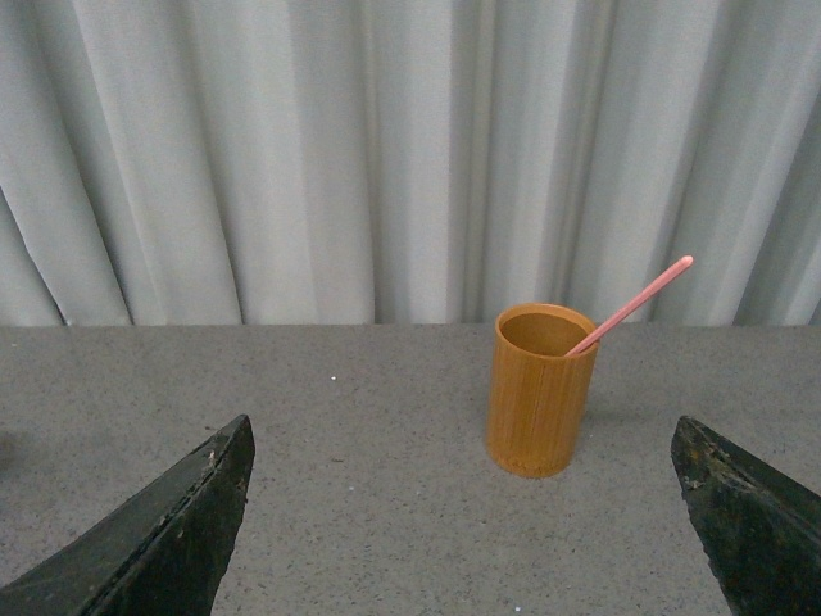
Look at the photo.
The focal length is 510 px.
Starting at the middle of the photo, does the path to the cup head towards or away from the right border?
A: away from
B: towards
B
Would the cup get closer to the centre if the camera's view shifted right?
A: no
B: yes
B
